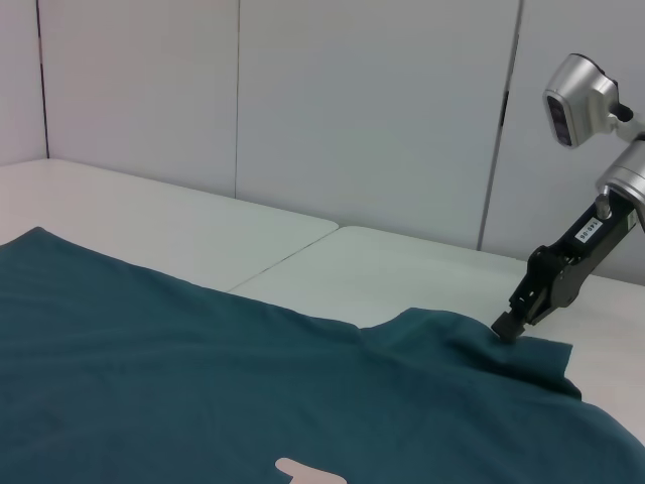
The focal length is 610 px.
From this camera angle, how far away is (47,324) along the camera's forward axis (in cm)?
53.7

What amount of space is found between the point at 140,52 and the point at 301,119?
0.981 ft

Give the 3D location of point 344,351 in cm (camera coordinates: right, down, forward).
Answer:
(2.4, 9.0, 52.4)

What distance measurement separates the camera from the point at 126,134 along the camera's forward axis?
1041 millimetres

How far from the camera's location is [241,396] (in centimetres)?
45.1

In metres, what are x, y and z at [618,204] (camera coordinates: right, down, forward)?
(0.251, -0.035, 0.516)

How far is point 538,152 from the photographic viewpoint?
765 mm

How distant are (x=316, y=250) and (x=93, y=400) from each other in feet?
1.276

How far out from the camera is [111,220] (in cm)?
82.6

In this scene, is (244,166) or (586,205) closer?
(586,205)

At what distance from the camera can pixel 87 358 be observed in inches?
19.23

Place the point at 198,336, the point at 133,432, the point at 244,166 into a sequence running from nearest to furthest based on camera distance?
the point at 133,432 → the point at 198,336 → the point at 244,166

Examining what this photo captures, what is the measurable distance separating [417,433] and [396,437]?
1.6cm

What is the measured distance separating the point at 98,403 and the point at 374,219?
53.2 centimetres

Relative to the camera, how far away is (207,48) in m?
0.930

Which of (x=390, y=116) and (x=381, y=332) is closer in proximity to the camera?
(x=381, y=332)

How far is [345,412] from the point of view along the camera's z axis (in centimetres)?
44.1

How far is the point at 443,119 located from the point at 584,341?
346mm

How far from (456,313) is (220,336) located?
229 millimetres

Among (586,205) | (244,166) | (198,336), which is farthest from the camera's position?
(244,166)

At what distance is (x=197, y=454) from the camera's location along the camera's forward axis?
0.389 meters

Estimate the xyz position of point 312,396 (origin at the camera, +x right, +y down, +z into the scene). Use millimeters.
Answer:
(-2, 112, 458)

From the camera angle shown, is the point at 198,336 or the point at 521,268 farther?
the point at 521,268
